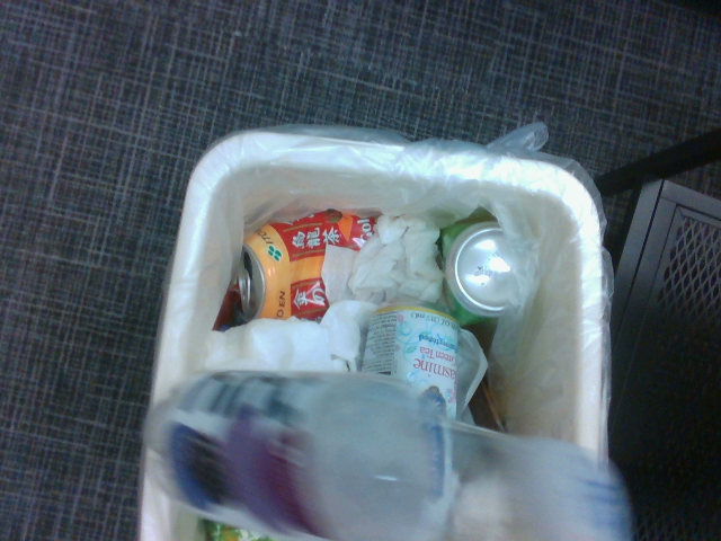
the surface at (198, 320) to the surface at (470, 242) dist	168 mm
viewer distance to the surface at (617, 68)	570 mm
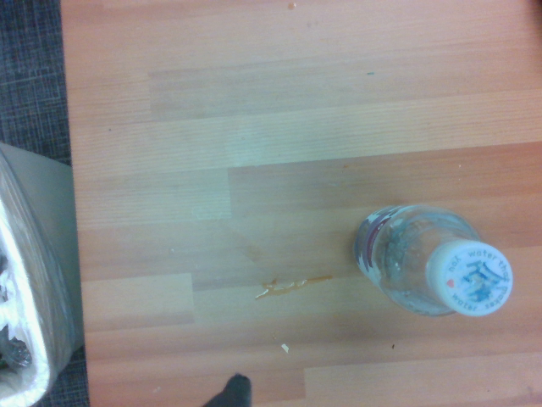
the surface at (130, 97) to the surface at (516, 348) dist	383 mm
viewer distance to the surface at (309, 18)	436 mm
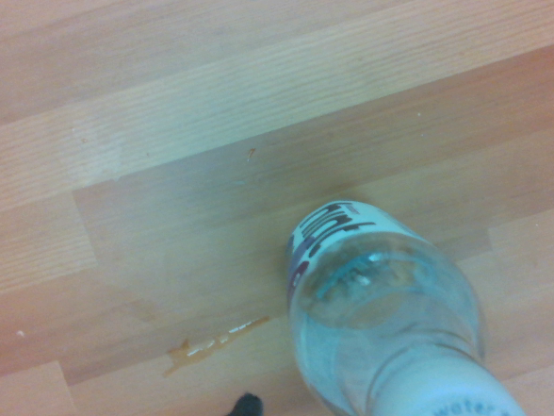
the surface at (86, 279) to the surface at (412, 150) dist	191 mm
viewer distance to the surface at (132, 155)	309 mm
